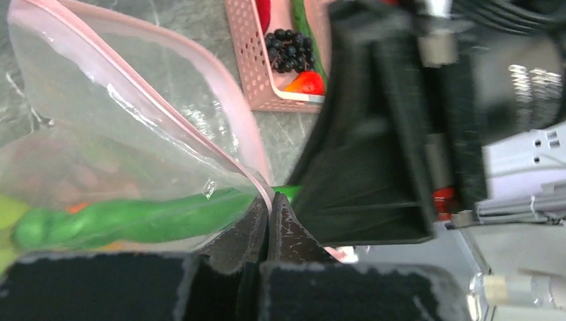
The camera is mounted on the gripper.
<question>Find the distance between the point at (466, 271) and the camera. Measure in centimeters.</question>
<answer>78.4 centimeters</answer>
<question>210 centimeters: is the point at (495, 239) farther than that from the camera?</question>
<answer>no</answer>
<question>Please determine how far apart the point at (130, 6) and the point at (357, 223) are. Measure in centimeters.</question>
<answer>43.9 centimeters</answer>
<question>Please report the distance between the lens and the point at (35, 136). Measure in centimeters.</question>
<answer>33.5 centimeters</answer>
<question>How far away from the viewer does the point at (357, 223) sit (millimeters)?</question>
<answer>154 millimeters</answer>
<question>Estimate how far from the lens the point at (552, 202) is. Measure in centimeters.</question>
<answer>63.0 centimeters</answer>
